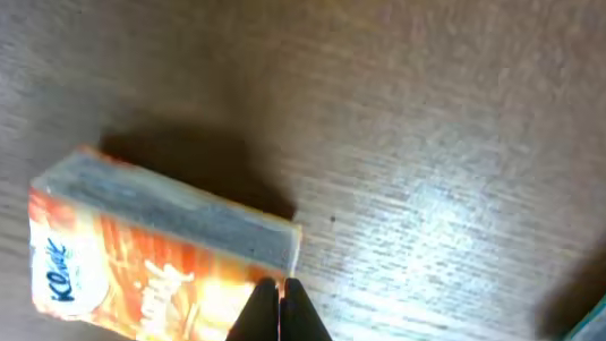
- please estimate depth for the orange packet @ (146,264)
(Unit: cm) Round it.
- 10 centimetres
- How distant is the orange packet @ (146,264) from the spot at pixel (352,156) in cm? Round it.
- 7 centimetres
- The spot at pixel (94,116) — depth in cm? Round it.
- 11 centimetres
